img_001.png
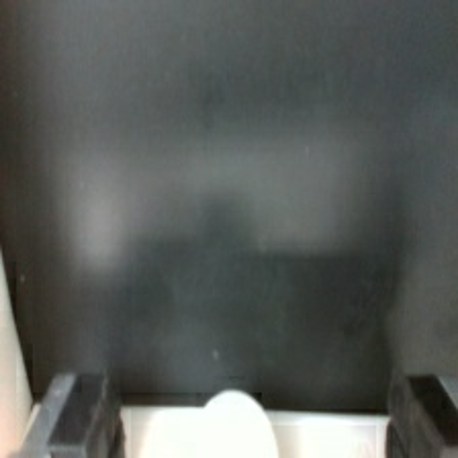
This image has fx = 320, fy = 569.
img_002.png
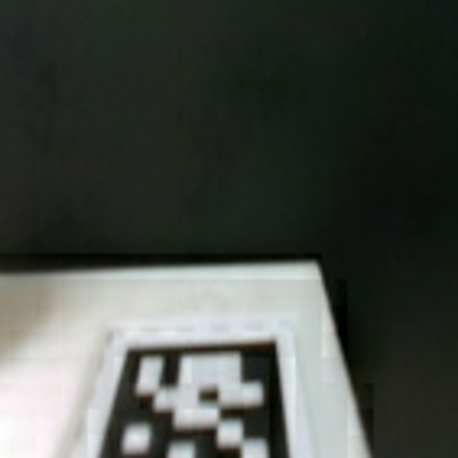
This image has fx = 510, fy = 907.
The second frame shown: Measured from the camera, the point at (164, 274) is 3.4 inches away.
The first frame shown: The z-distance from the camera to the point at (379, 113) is 3.0 inches.
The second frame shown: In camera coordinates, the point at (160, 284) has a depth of 3.3 inches.
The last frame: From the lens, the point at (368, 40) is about 3.2 inches away.
